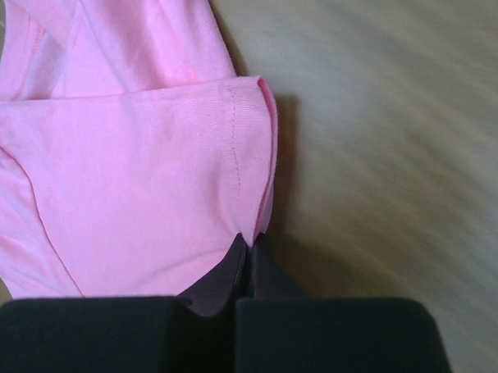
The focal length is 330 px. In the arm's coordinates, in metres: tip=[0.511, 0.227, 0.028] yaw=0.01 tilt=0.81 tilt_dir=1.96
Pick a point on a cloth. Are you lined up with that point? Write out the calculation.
Cloth: at (137, 145)
Spot straight below the gripper: (254, 240)
Error right in the picture ≈ -0.059 m
Error up in the picture ≈ 0.045 m
Picture right, in the arm's axes = (cos(yaw), sin(yaw)) = (cos(0.01), sin(0.01)) = (1.000, 0.010)
Picture up, in the arm's axes = (-sin(yaw), cos(yaw)) = (-0.010, 1.000)
Move = error right × picture right + error up × picture up = -0.059 × (1.000, 0.010) + 0.045 × (-0.010, 1.000) = (-0.059, 0.044) m
Goal = tip + move = (0.511, 0.227) + (-0.059, 0.044) = (0.452, 0.271) m
Length of the move = √((-0.059)² + 0.044²) = 0.074 m
Lined up (within 0.02 m)? 0.074 ≥ 0.02, so no
